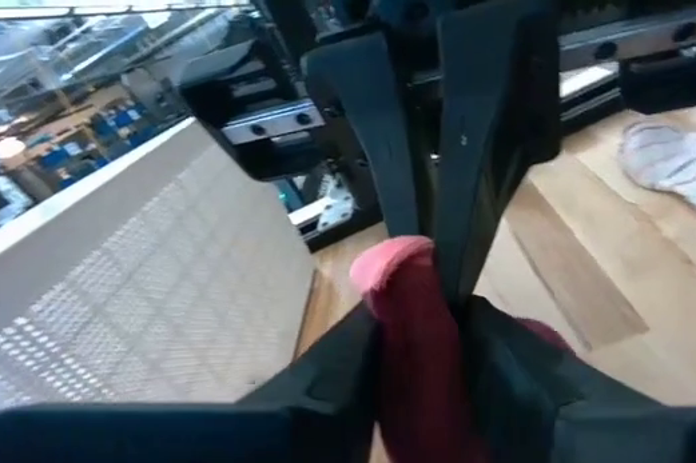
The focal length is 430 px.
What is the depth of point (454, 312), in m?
0.099
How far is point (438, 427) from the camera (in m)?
0.088
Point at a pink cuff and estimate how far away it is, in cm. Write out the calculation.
Pixel: (390, 260)
Edge pixels: (354, 284), (419, 236)
Span in the image = sqrt((419 - 354)^2 + (284 - 236)^2) = 81 px
Physical span: about 1.8 cm
Distance from the camera = focal length * physical span / span in the image = 430 * 1.8 / 81 = 9.6 cm
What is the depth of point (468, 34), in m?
0.106
